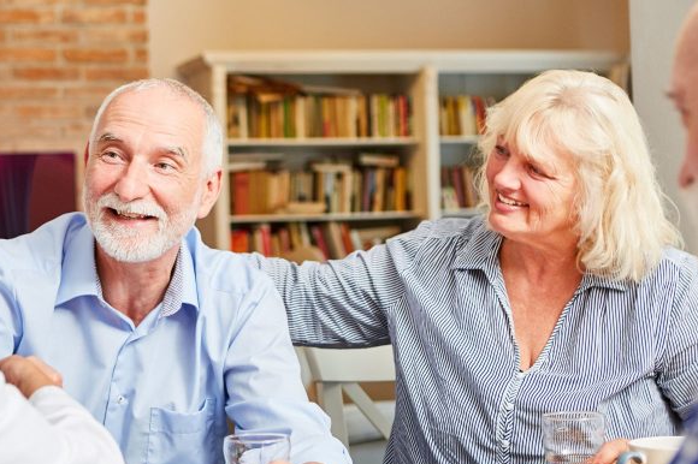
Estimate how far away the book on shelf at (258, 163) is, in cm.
619.5
